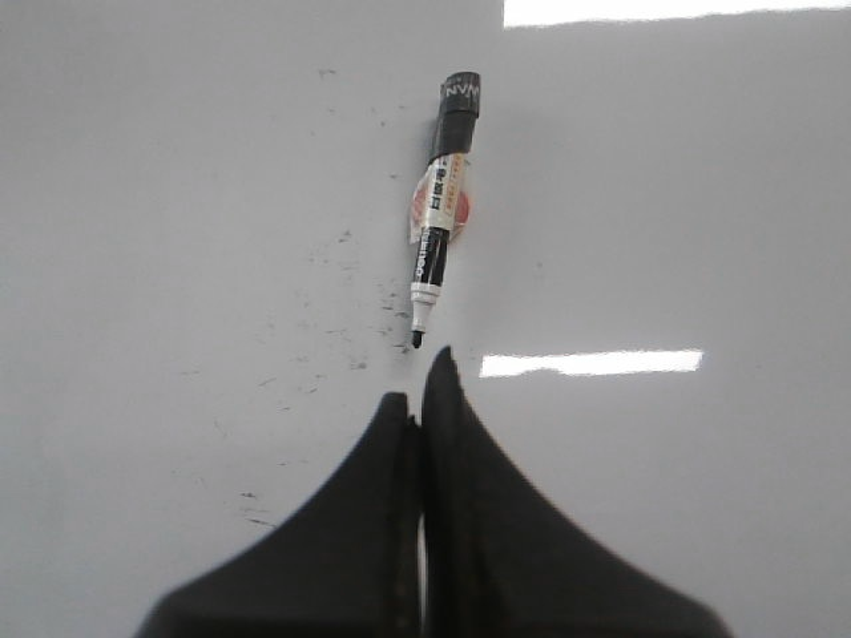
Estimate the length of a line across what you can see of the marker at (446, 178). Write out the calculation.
Actual span ~ 13.9 cm
Endpoints: (418, 348), (464, 72)
Span in pixels = sqrt((464 - 418)**2 + (348 - 72)**2) = 280 px
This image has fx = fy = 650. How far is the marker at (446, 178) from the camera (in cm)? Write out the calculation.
Distance = focal length * actual span / span in pixels = 650 * 13.9 / 280 = 32.3 cm
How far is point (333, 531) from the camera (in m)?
0.074
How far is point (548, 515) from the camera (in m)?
0.080
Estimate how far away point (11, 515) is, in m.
0.324
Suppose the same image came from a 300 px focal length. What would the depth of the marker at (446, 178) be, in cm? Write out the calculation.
Distance = focal length * actual span / span in pixels = 300 * 13.9 / 280 = 14.9 cm
